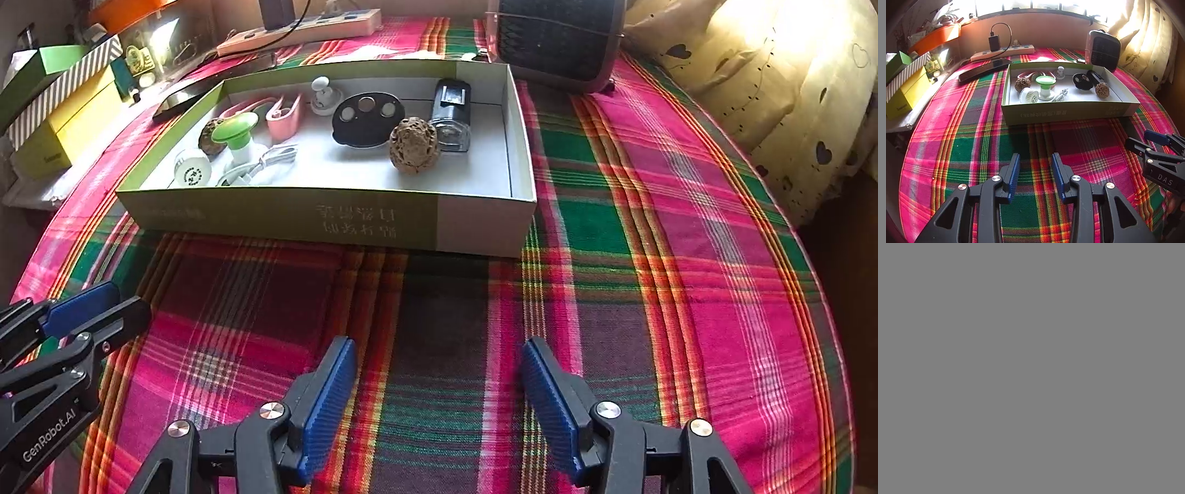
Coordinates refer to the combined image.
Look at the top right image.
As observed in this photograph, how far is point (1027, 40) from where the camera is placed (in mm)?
451

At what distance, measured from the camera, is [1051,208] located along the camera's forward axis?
0.304ft

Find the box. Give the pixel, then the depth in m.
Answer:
(1065, 111), 0.147 m

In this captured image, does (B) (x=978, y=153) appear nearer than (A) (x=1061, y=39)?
Yes

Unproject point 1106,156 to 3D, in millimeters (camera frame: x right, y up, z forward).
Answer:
(92, -38, 126)

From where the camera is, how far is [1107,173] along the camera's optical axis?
4.40 inches

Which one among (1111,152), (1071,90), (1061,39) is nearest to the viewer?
(1111,152)

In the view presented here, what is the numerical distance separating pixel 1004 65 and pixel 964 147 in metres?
0.243

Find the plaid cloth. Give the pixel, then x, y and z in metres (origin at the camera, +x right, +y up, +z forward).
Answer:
[961, 149], at (-0.103, -0.031, 0.133)

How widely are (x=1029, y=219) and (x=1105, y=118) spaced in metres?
0.181

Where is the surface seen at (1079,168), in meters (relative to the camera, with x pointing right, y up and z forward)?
(0.051, -0.048, 0.119)

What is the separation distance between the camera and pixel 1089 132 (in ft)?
0.494

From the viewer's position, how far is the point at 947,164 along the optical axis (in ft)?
0.386

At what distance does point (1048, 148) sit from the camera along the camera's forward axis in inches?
5.36

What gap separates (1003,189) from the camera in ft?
0.234

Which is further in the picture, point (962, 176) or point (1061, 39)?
point (1061, 39)

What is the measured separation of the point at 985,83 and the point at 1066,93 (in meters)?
0.179

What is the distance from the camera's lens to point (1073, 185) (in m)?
0.073

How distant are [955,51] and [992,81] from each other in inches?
16.33
